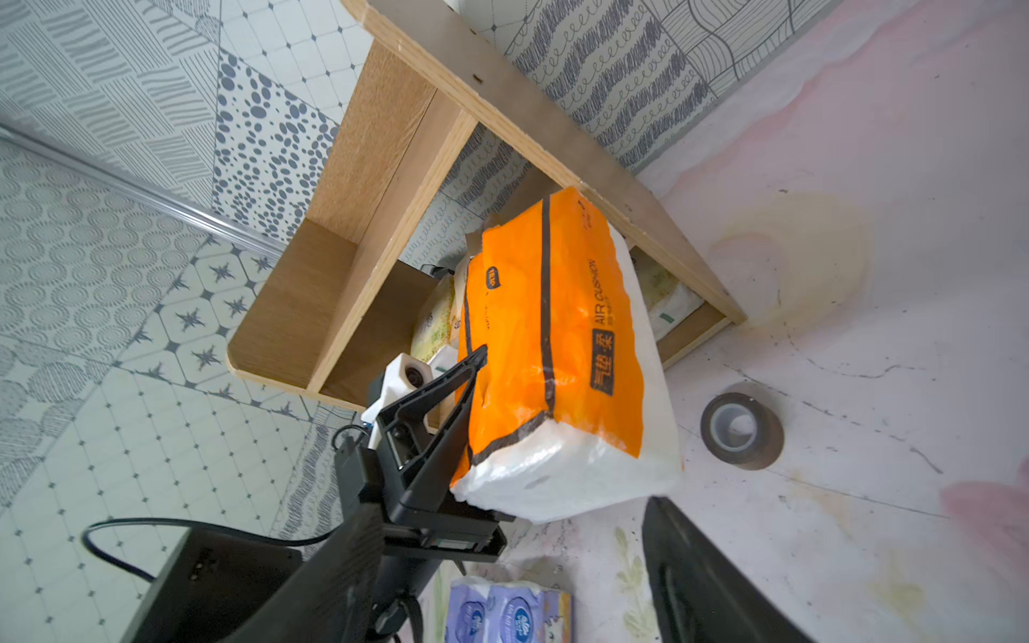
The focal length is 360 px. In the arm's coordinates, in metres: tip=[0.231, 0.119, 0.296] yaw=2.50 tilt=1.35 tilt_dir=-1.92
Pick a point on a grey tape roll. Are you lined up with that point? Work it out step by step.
Grey tape roll: at (740, 424)
Spot straight below the gripper: (879, 611)
Gap right in the image ≈ -0.022 m
Gap up in the image ≈ 0.118 m
Image right, in the arm's axes = (cos(yaw), sin(yaw)) = (cos(2.50), sin(2.50)) = (-0.801, 0.598)
Image up, in the arm's axes = (-sin(yaw), cos(yaw)) = (-0.598, -0.801)
Move = gap right × image right + gap up × image up = -0.022 × (-0.801, 0.598) + 0.118 × (-0.598, -0.801) = (-0.053, -0.108) m
New position = tip + move = (0.231, 0.119) + (-0.053, -0.108) = (0.178, 0.011) m
Length of the move = √((-0.053)² + (-0.108)²) = 0.120 m
Lined up (within 0.02 m)? 0.120 ≥ 0.02, so no
